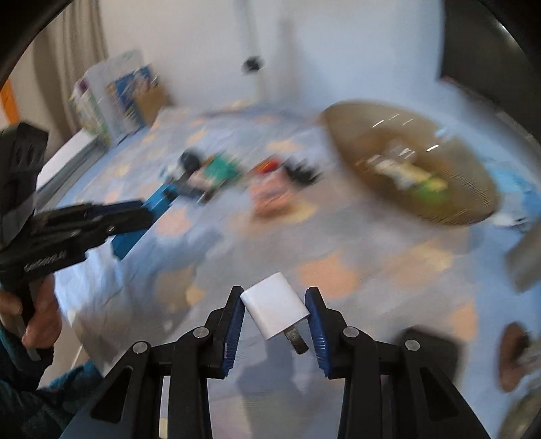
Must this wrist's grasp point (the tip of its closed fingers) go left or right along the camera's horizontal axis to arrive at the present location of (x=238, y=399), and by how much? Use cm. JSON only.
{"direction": "left", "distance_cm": 2.7}

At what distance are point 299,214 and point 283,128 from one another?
0.682 feet

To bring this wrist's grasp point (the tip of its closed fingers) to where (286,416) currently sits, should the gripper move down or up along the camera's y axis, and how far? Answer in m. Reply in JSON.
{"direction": "down", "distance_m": 0.092}

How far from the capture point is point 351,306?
0.159 m

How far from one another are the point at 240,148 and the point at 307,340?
0.299 meters

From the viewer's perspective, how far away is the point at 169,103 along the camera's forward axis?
509mm

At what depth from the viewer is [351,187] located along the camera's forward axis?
24.4cm

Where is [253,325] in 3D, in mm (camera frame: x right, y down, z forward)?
(-16, 70, 159)

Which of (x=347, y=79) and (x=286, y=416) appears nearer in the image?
(x=286, y=416)

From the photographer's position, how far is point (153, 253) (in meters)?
0.211

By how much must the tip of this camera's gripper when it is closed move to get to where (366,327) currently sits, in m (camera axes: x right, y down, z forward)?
(0.075, 0.035, 0.018)

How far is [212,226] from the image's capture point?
22.7 cm

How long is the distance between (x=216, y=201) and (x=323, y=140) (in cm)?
21.0

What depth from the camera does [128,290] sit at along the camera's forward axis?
0.603 feet

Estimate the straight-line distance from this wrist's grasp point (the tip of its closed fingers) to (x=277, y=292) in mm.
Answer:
29

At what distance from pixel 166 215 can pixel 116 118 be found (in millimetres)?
530

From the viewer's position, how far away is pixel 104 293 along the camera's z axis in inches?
7.14

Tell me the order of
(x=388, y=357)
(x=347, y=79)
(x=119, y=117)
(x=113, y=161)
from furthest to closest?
(x=119, y=117) > (x=113, y=161) > (x=347, y=79) > (x=388, y=357)

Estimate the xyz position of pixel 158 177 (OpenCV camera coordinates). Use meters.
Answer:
(-0.193, -0.104, 0.305)

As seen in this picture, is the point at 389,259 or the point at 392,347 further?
the point at 389,259

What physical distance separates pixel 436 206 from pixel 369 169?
74 millimetres

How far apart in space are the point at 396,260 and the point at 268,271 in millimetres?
126

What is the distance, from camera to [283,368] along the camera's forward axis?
0.443 ft

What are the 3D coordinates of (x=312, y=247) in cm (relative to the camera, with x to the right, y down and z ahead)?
(3.8, 0.8, 19.8)

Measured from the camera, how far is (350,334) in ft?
0.236

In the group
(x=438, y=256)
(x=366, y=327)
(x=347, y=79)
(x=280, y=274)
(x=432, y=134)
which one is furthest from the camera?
(x=347, y=79)

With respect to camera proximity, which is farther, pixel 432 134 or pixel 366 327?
pixel 432 134
